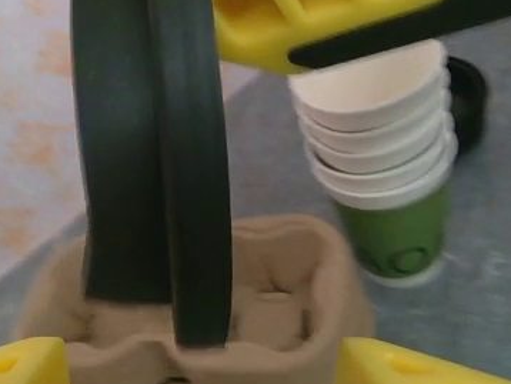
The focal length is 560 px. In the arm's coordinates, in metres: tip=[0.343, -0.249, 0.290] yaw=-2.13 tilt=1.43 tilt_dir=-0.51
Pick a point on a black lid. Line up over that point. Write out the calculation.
Black lid: at (173, 140)
Going straight down, the gripper lands at: (200, 363)
Error right in the picture: about 0.011 m, after correcting for the viewing angle (in raw pixels, the point is left of the landing spot)
Error up in the picture: about 0.007 m
Picture right, in the arm's axes = (cos(yaw), sin(yaw)) = (cos(-2.13), sin(-2.13)) = (-0.531, -0.848)
Picture up, in the arm's axes = (-sin(yaw), cos(yaw)) = (0.848, -0.531)
Move = error right * picture right + error up * picture up = 0.011 * (-0.531, -0.848) + 0.007 * (0.848, -0.531) = (0.000, -0.013) m
Target = tip + move = (0.343, -0.249) + (0.000, -0.013) = (0.343, -0.262) m
Distance to move = sqrt(0.000^2 + (-0.013)^2) = 0.013 m
Lined up before the move (within 0.02 m)? 0.013 < 0.02, so yes
